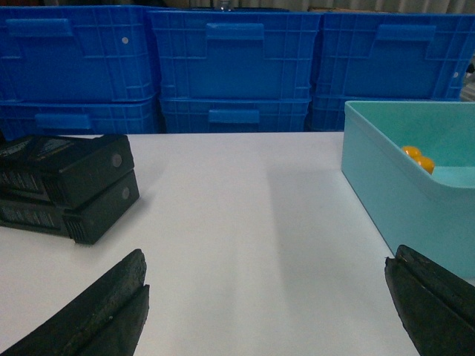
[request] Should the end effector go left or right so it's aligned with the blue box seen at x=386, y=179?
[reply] Right.
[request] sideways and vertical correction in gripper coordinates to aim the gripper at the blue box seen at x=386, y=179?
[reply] Right: 5.2 in, then down: 2.9 in.
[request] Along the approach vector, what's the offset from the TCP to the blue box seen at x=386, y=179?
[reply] 7.2 in.
